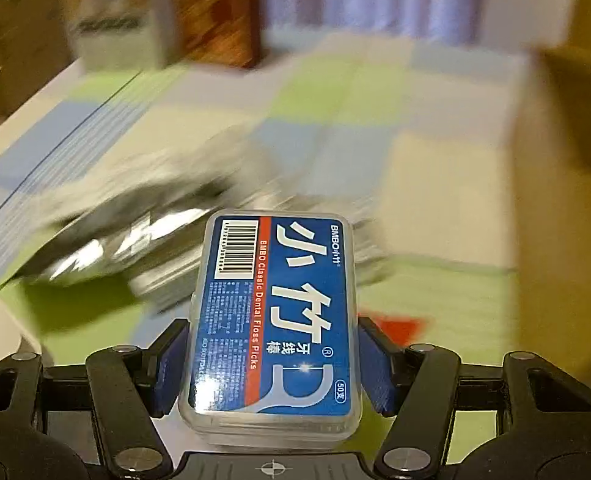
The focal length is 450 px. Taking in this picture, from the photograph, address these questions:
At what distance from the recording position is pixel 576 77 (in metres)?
0.357

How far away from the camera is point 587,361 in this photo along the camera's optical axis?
0.504ft

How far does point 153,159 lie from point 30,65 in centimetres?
109.9

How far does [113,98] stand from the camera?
0.541 m

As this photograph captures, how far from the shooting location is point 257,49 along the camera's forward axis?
1.875 feet

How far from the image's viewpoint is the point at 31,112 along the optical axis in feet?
1.728

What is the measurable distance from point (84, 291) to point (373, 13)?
4.634ft

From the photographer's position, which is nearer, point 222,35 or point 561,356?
point 561,356

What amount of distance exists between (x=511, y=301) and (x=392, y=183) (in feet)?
0.517

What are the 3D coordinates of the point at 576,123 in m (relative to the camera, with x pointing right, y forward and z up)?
(0.286, 0.389, 0.114)

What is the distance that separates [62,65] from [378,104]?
1.200 m

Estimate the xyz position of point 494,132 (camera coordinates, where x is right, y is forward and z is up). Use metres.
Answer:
(0.225, 0.472, 0.118)

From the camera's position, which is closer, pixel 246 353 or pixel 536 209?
pixel 246 353

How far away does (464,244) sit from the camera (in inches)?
14.13

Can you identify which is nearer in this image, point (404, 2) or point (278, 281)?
point (278, 281)

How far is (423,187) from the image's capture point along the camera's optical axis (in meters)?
0.409

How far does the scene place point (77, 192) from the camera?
1.028ft
